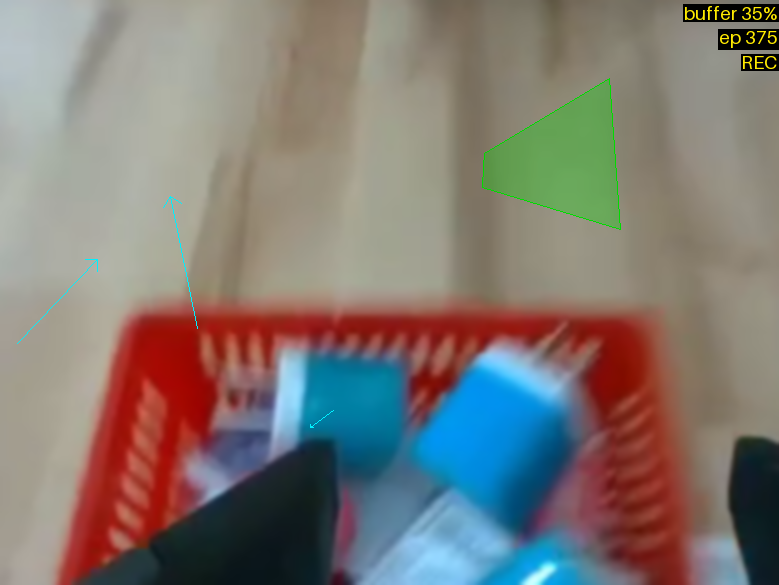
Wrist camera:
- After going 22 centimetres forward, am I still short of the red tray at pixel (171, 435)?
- no
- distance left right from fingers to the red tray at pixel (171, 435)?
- 9.5 centimetres left
